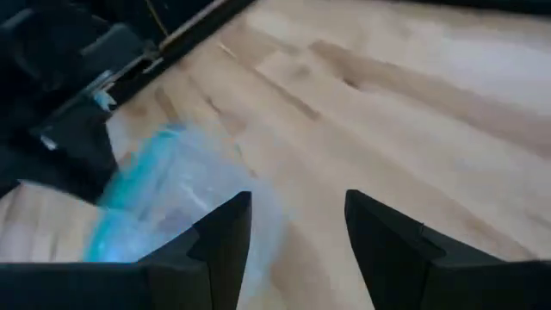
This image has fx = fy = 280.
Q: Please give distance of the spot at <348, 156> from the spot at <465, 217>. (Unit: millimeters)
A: About 97 millimeters apart.
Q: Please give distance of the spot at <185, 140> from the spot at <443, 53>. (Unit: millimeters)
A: About 313 millimeters apart.
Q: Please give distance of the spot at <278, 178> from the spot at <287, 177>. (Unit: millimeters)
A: About 10 millimeters apart.
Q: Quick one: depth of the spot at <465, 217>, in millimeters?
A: Approximately 174 millimeters.
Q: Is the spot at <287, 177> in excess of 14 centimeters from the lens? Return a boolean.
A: true
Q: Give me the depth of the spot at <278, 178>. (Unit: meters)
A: 0.265 meters from the camera.
